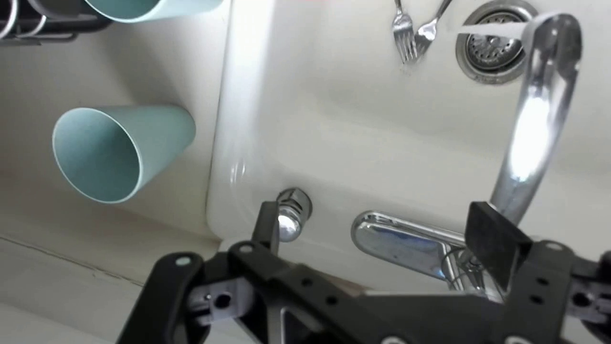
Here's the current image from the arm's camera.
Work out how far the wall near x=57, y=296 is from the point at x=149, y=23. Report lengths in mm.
About 359 mm.

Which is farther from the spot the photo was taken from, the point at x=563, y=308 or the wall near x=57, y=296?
The wall near x=57, y=296.

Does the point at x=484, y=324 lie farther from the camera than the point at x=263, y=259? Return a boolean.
False

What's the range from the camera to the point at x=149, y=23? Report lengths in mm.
About 395 mm.

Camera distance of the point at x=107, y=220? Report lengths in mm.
About 502 mm.

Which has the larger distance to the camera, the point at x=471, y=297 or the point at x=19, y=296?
The point at x=19, y=296.

